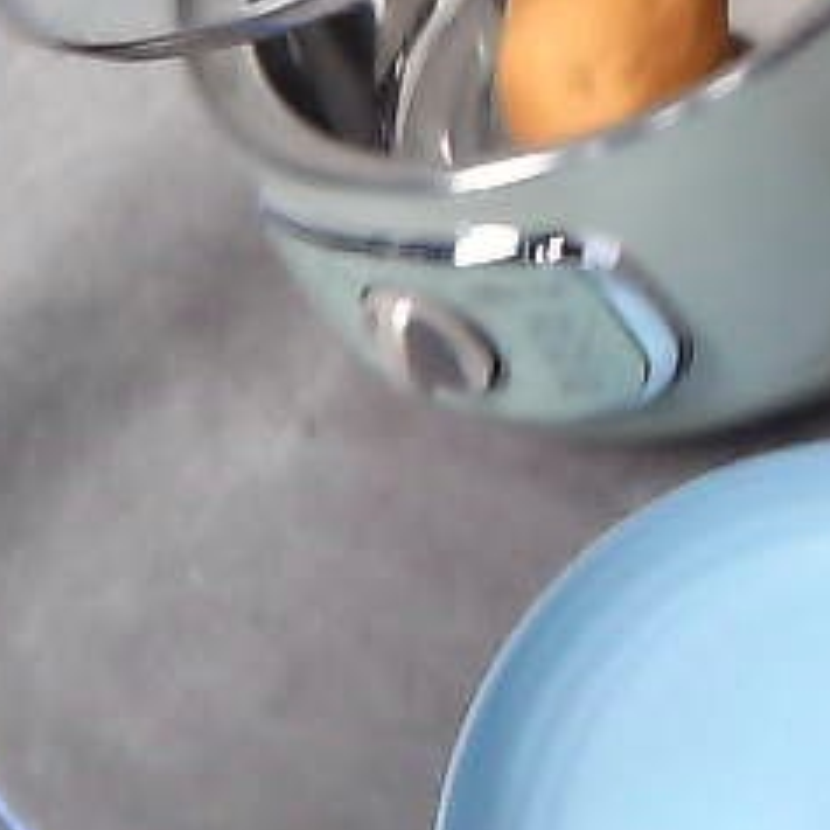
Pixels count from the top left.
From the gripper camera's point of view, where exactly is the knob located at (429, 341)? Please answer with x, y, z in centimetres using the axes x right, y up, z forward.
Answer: -1.4, 1.6, 40.0
